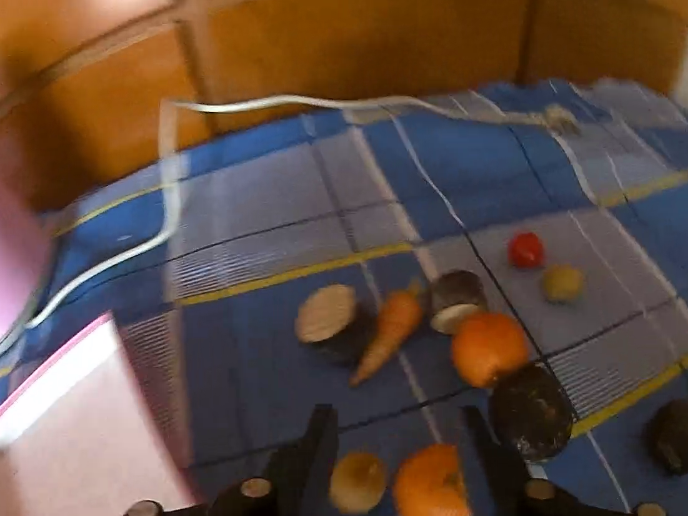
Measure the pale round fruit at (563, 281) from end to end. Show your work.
True size ≈ 2.4 cm
Edge pixels: (563, 264), (563, 303)
Size in the image = 303 - 264 = 39 px
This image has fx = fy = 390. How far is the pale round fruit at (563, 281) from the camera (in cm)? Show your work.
Distance from the camera = focal length × true size / size in the image = 390 × 2.4 / 39 = 24.0 cm
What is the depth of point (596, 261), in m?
0.26
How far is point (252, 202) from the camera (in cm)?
28.6
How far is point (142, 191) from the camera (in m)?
0.30
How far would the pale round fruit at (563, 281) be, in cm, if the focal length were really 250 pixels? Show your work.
Distance from the camera = focal length × true size / size in the image = 250 × 2.4 / 39 = 15.4 cm
